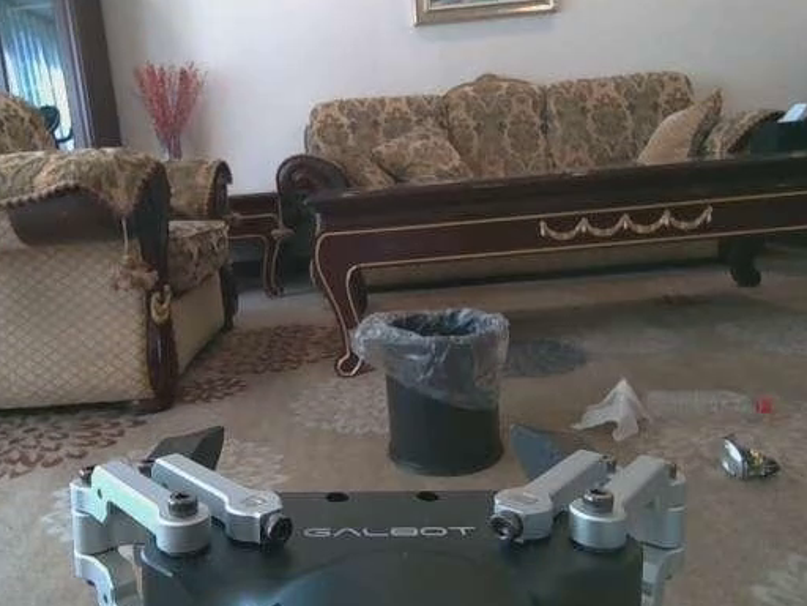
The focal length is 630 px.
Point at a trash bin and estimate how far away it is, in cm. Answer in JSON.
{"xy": [440, 359], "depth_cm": 111.9}
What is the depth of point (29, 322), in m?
1.569
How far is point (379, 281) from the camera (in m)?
2.864
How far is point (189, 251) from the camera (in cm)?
182.3
